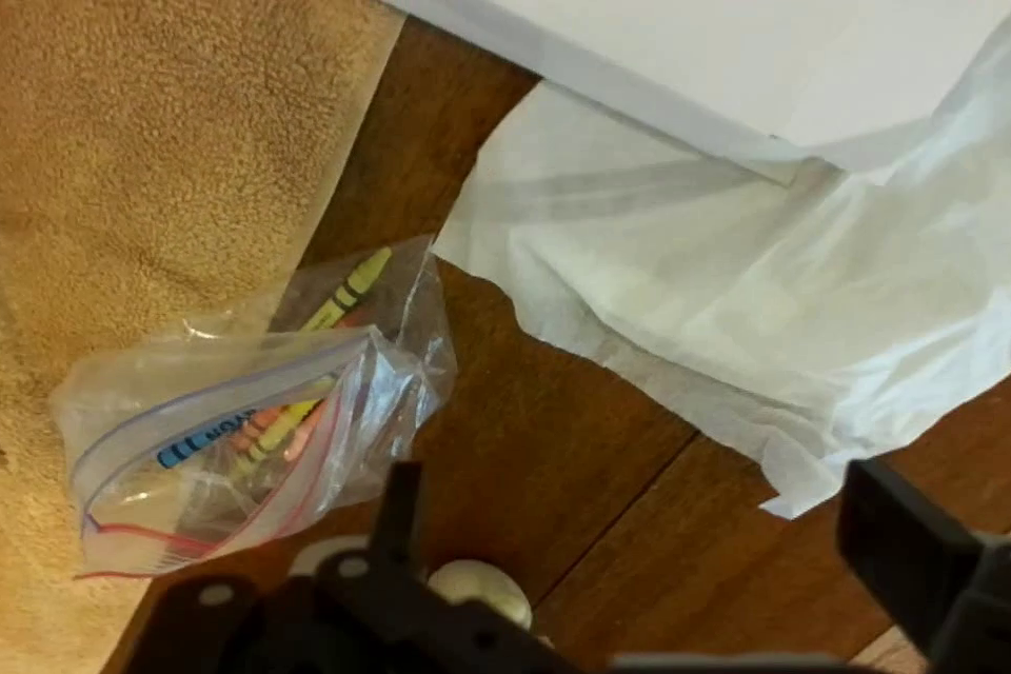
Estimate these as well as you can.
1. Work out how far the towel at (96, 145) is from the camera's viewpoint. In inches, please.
Roughly 10.0 in from the viewpoint.
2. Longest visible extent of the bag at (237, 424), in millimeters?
Looks like 135 mm.
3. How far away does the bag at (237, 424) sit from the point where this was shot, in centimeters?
It's roughly 23.8 cm from the lens.
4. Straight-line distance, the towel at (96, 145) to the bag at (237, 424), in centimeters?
It's about 10.6 cm.
